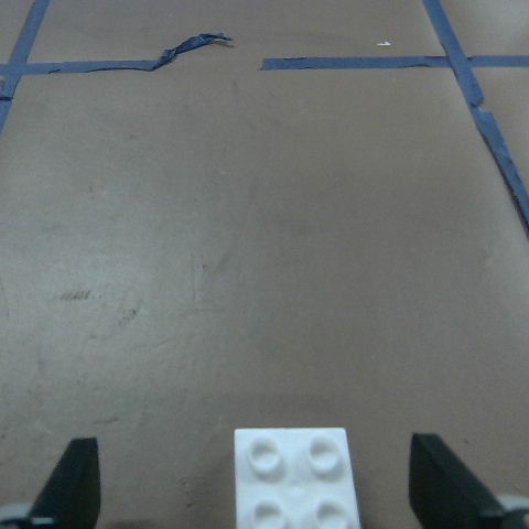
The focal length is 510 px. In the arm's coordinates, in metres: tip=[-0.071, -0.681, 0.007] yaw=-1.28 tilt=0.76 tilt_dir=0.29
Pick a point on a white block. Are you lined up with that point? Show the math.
White block: at (293, 471)
Spot straight below the gripper: (251, 449)
Offset right in the image ≈ 0.010 m
Offset up in the image ≈ -0.011 m
Image right, in the arm's axes = (cos(yaw), sin(yaw)) = (cos(-1.28), sin(-1.28)) = (0.287, -0.958)
Image up, in the arm's axes = (-sin(yaw), cos(yaw)) = (0.958, 0.287)
Move = offset right × image right + offset up × image up = 0.010 × (0.287, -0.958) + (-0.011) × (0.958, 0.287) = (-0.008, -0.013) m
New position = tip + move = (-0.071, -0.681) + (-0.008, -0.013) = (-0.079, -0.694) m
Length of the move = √((-0.008)² + (-0.013)²) = 0.015 m
Lined up (within 0.02 m)? 0.015 < 0.02, so yes
